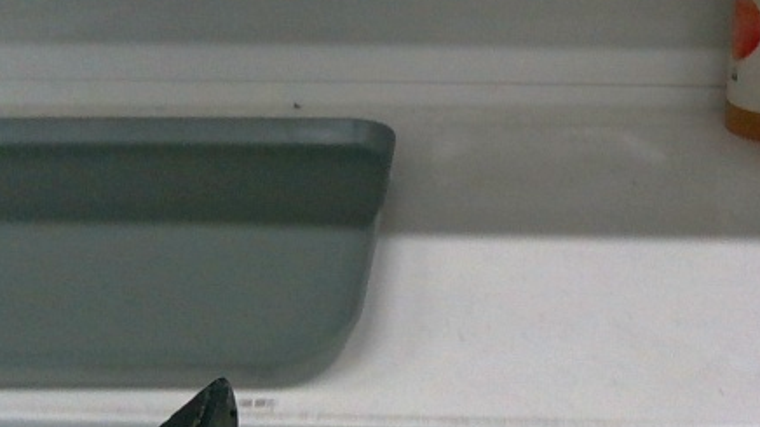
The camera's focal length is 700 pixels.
> Relative to the gripper, is the white shelf board at column 610, row 304 positioned on the left or the right in this image?
right
> which direction does the white shelf board at column 610, row 304 need to be dragged to reach the tray at column 243, row 290, right or left?
left
